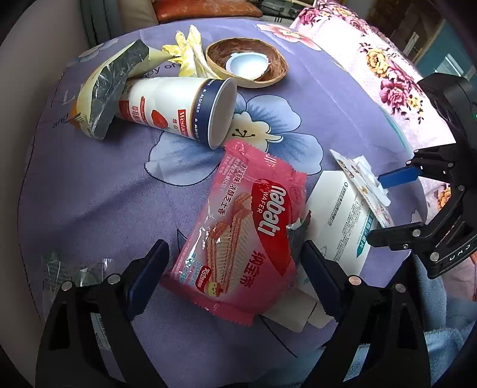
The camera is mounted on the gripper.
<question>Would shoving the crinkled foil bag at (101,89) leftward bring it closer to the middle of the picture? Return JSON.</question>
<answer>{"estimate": "no"}</answer>
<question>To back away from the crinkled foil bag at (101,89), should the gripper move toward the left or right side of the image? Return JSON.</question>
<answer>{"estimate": "right"}</answer>
